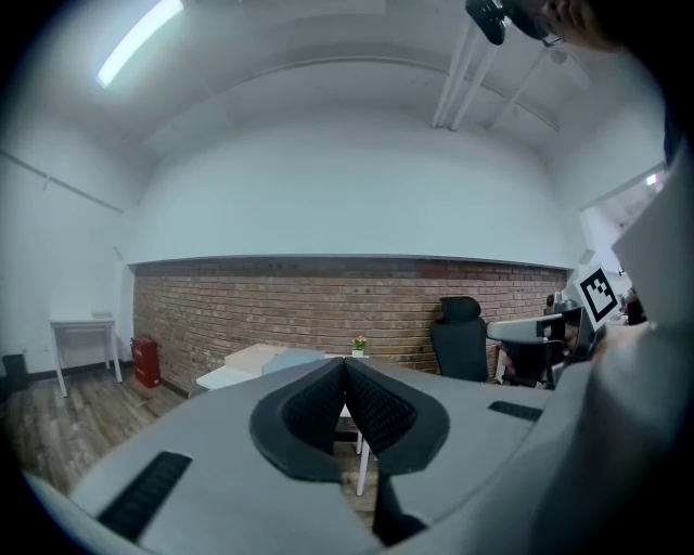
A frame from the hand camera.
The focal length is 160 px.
What's the camera's distance to the point at (325, 190) in centimetres?
Answer: Approx. 107.2 centimeters
Depth to the point at (453, 179), please. Use centimetres.
Answer: Approx. 105.2 centimeters
How far back from the lens is the point at (231, 339) in centimetres?
Answer: Approx. 112.6 centimeters
Could you estimate how far the point at (311, 337) is from the camera in centimetres?
Answer: Approx. 110.3 centimeters
Looking at this photo, what's the depth of the point at (383, 137) in centimetres?
Answer: Approx. 111.1 centimeters
